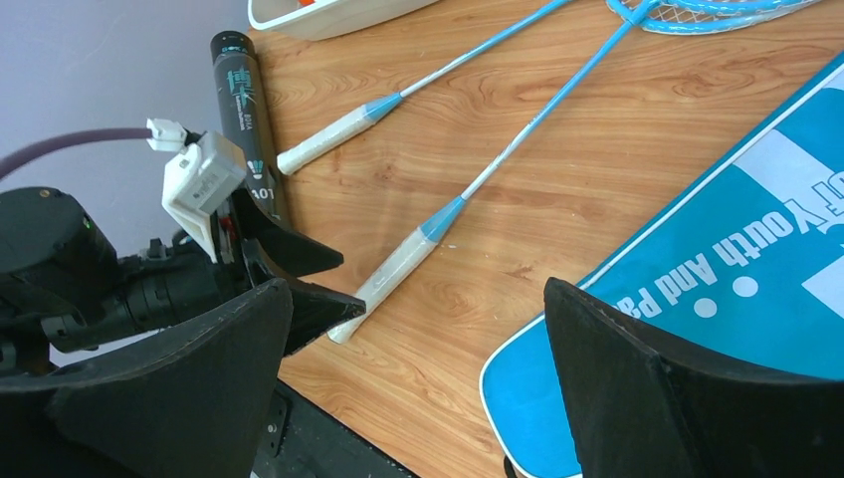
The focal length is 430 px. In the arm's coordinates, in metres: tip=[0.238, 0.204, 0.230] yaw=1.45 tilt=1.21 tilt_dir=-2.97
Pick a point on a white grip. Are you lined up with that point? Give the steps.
White grip: pixel (355, 121)
Spot straight below the gripper: (592, 313)
Gap right in the picture ≈ -0.231 m
Gap up in the picture ≈ 0.223 m
Picture right, in the arm's axes = (cos(yaw), sin(yaw)) = (cos(1.45), sin(1.45)) = (0.121, 0.993)
Picture up, in the arm's axes = (-sin(yaw), cos(yaw)) = (-0.993, 0.121)
Move = gap right * picture right + gap up * picture up = -0.231 * (0.121, 0.993) + 0.223 * (-0.993, 0.121) = (-0.249, -0.202) m
Target = tip + move = (0.238, 0.204) + (-0.249, -0.202) = (-0.011, 0.002) m
Distance to move = sqrt((-0.249)^2 + (-0.202)^2) = 0.321 m
Lined up (within 0.02 m)? 0.321 >= 0.02, so no
